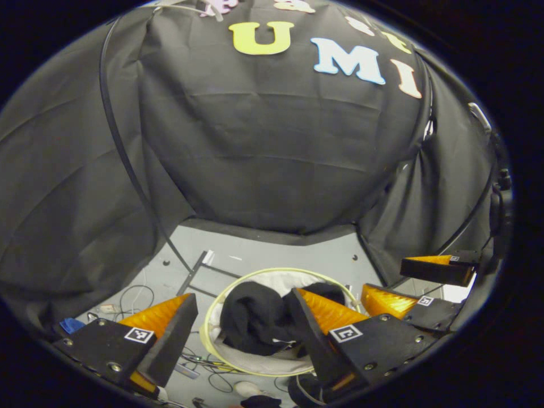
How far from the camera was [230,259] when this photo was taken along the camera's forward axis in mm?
1016

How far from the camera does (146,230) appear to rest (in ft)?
2.955

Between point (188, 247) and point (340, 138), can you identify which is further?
point (188, 247)

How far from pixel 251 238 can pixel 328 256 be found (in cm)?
50.9

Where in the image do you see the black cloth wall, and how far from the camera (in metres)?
(276, 141), 0.796 metres

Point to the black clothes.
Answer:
(251, 317)

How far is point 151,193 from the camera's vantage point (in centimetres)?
87.5

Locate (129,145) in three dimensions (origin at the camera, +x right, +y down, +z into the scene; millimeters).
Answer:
(-693, -342, 651)

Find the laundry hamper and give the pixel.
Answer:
(242, 278)

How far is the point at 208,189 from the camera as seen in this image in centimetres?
98.9

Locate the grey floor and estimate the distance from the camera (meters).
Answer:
(276, 255), 1.051 meters

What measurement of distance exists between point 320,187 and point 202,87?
813mm

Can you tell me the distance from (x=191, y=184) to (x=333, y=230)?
0.973 m

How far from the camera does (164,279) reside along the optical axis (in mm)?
895

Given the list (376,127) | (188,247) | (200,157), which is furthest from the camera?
(188,247)

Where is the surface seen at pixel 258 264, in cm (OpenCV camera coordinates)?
(-6.9, 40.1, 100.5)

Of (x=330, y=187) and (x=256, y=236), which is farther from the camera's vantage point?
(x=256, y=236)

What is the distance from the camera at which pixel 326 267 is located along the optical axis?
1006mm

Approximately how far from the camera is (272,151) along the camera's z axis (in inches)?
32.47

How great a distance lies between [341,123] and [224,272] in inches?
42.39

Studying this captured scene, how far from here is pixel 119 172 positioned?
0.639 metres
